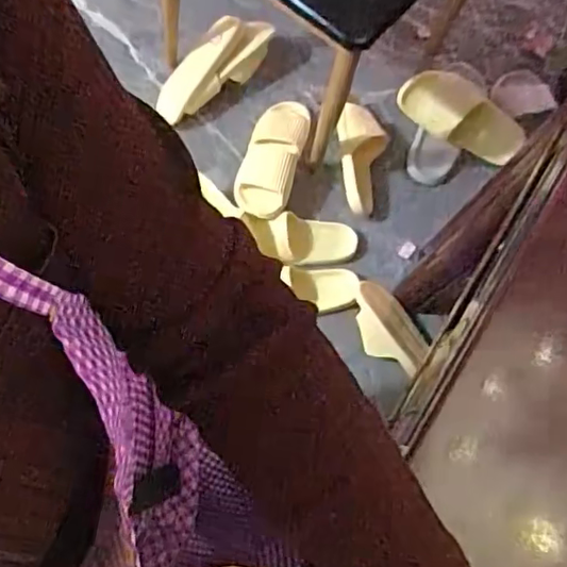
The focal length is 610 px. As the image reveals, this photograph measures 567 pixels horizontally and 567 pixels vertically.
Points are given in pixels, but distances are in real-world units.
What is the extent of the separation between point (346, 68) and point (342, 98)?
0.07 metres

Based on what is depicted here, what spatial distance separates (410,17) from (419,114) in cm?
28.9

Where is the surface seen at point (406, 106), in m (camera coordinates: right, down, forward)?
(0.233, -0.342, 1.234)

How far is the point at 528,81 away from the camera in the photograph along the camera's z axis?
1.39 meters

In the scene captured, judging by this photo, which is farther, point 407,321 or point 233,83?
point 233,83

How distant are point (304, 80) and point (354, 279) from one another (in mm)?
493

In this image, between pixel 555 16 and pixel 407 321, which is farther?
pixel 555 16

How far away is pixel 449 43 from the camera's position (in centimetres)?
138.4

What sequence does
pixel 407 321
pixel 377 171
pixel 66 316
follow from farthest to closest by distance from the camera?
1. pixel 377 171
2. pixel 407 321
3. pixel 66 316

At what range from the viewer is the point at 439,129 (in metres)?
1.26

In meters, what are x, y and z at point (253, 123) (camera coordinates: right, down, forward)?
(-0.066, -0.336, 1.291)

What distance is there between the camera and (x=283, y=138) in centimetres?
124.9

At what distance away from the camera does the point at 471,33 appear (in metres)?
1.37

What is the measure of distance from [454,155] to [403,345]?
1.340 ft

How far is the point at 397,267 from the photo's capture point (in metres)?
1.25

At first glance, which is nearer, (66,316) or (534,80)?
(66,316)

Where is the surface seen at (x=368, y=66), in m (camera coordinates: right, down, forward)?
(0.184, -0.484, 1.410)

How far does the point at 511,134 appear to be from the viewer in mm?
1220

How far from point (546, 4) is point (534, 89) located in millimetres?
204

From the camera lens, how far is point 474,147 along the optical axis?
1.26 m

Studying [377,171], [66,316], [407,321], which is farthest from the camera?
[377,171]

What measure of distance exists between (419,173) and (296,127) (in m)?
0.27

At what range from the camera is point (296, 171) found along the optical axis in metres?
1.27
